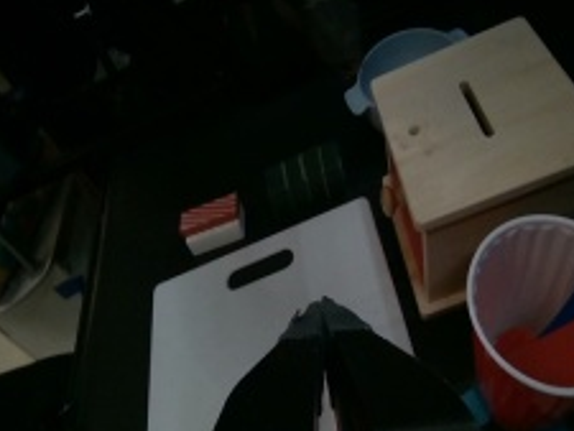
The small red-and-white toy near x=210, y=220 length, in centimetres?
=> 7.3 centimetres
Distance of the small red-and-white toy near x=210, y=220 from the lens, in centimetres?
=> 47.2 centimetres
